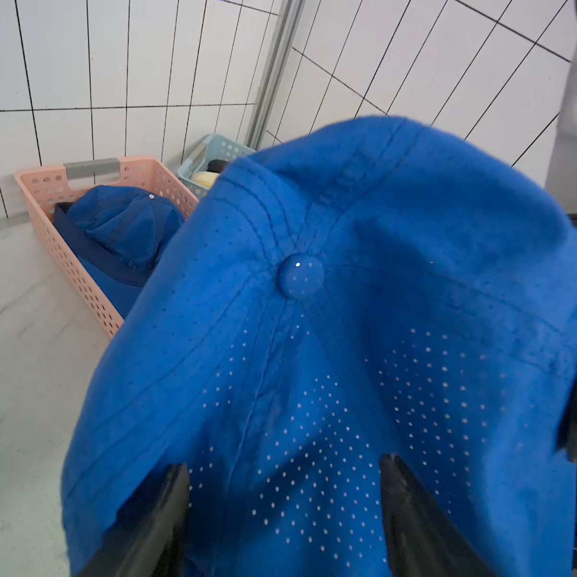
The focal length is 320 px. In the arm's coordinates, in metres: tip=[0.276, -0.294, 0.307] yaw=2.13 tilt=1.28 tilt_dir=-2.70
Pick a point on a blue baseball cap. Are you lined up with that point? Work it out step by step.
Blue baseball cap: pixel (341, 341)
Where the gripper would land, going straight down: (267, 475)
Error right in the picture ≈ 0.018 m
Error up in the picture ≈ 0.034 m
Picture right, in the arm's axes = (cos(yaw), sin(yaw)) = (cos(2.13), sin(2.13)) = (-0.531, 0.848)
Picture up, in the arm's axes = (-sin(yaw), cos(yaw)) = (-0.848, -0.531)
Move = error right * picture right + error up * picture up = 0.018 * (-0.531, 0.848) + 0.034 * (-0.848, -0.531) = (-0.038, -0.003) m
New position = tip + move = (0.276, -0.294) + (-0.038, -0.003) = (0.238, -0.297) m
Length of the move = sqrt((-0.038)^2 + (-0.003)^2) = 0.038 m
Lined up (within 0.02 m)? 0.038 >= 0.02, so no
